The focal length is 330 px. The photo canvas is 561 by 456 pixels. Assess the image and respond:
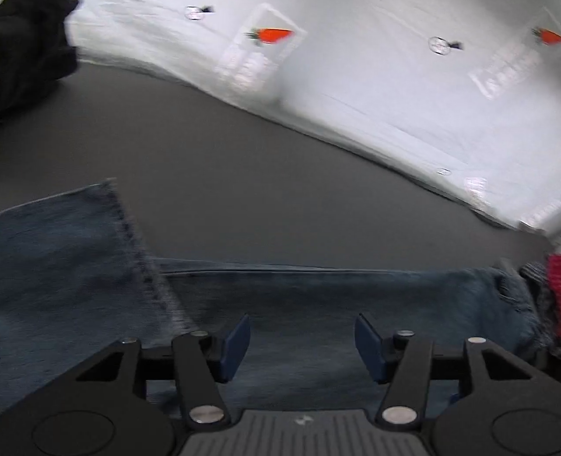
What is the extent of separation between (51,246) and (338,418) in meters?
0.31

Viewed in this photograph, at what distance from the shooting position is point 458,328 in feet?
1.20

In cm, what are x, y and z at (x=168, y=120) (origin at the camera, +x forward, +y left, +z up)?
(45.2, 16.9, 16.1)

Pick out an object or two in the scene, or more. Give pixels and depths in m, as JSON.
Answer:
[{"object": "grey table", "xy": [237, 169], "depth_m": 0.443}, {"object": "white sheet", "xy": [390, 55], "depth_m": 0.460}, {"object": "stitched hem", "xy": [137, 243], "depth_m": 0.292}, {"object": "jeans", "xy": [303, 304], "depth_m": 0.311}]

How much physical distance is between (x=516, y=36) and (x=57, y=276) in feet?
2.32

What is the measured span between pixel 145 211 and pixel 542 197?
0.90 m

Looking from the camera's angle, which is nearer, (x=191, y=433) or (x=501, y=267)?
(x=191, y=433)

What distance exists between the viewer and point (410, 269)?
460 millimetres

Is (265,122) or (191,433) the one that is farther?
(265,122)

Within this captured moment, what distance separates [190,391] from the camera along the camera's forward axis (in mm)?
69

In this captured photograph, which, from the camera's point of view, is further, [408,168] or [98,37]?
[408,168]

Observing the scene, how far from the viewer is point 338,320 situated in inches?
12.60

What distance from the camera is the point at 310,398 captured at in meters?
0.25

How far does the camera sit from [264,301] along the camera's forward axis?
0.29m

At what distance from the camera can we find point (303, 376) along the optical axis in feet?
0.87

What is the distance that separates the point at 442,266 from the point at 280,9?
1.636ft

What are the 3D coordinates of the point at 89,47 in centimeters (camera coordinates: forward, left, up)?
(49.7, 38.7, 36.2)

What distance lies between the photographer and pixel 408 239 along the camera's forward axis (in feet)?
1.67
